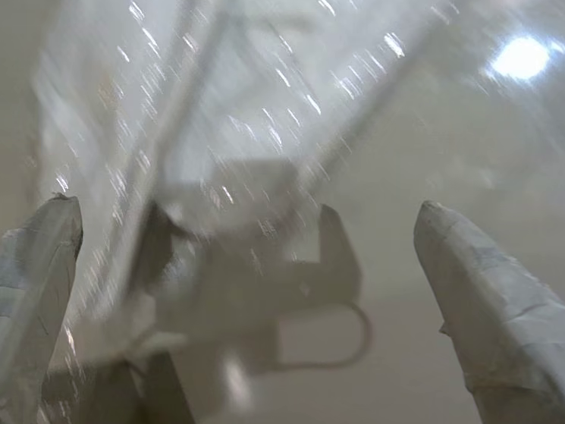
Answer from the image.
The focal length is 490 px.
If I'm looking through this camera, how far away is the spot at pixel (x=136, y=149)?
29.0 centimetres.
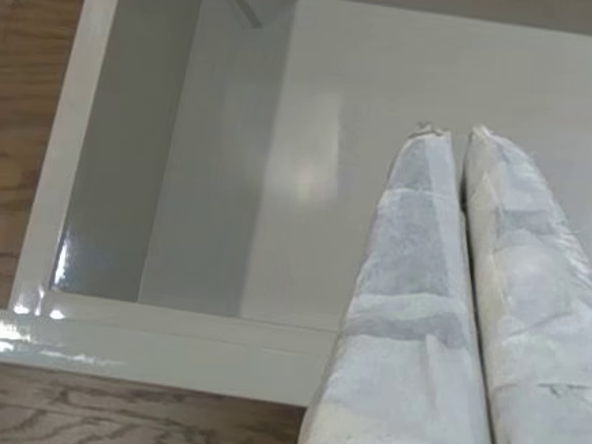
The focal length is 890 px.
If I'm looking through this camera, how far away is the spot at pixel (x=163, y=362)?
38.3 centimetres.
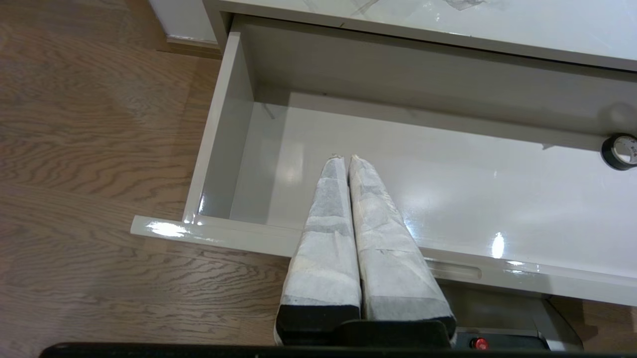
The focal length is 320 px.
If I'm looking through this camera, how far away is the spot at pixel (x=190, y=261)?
89.4 centimetres.
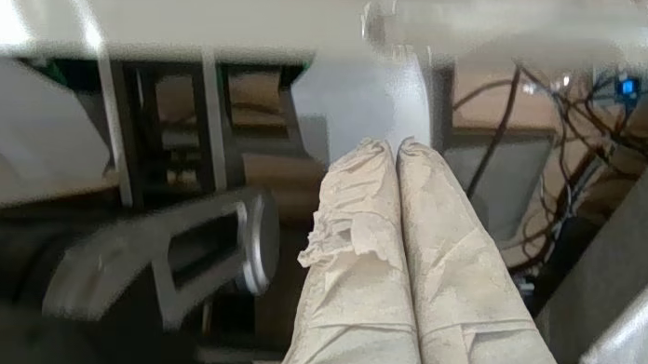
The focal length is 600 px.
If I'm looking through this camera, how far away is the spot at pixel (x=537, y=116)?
95.1 centimetres.
